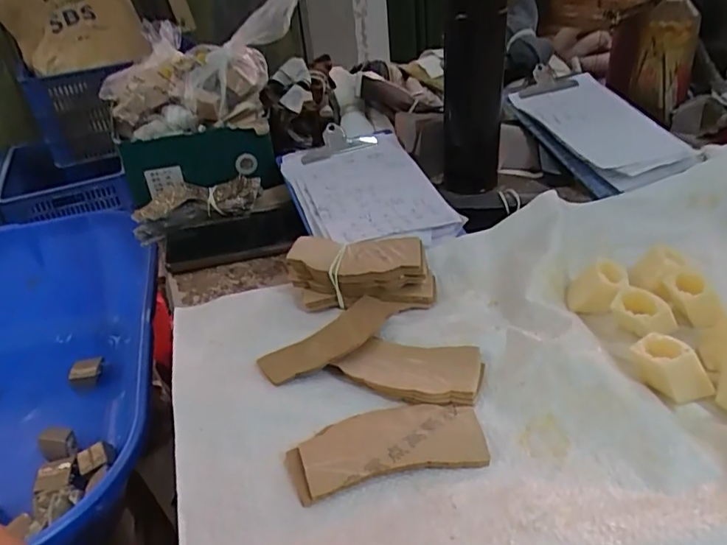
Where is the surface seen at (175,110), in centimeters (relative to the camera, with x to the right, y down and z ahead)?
(-22.1, -19.2, 63.9)

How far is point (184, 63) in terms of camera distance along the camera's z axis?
2.207ft

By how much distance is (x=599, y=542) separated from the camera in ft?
0.841

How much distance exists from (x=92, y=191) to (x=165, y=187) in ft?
4.345

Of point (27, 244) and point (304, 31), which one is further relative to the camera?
point (304, 31)

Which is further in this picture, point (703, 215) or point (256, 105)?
point (256, 105)

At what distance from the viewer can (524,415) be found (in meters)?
0.353

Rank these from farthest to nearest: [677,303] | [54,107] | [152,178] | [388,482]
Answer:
[54,107], [152,178], [677,303], [388,482]

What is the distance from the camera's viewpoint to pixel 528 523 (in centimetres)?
27.4

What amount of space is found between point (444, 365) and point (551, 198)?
0.781ft

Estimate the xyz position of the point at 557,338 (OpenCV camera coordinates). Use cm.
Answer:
(13.7, 4.7, 38.3)

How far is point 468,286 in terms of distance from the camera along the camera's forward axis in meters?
0.486

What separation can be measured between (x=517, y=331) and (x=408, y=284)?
0.322 ft

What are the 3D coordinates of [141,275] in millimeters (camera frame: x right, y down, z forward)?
(-347, 4, 850)

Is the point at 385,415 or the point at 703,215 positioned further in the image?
the point at 703,215

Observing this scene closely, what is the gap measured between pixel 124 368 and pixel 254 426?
564 mm

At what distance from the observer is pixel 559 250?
0.477m

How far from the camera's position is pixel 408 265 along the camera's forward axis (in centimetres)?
45.0

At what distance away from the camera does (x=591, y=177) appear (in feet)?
2.053

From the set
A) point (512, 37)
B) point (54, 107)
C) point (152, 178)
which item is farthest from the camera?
point (54, 107)

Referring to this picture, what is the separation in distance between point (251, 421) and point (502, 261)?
0.261m

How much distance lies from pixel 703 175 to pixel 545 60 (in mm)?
297

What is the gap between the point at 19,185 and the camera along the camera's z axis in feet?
6.211
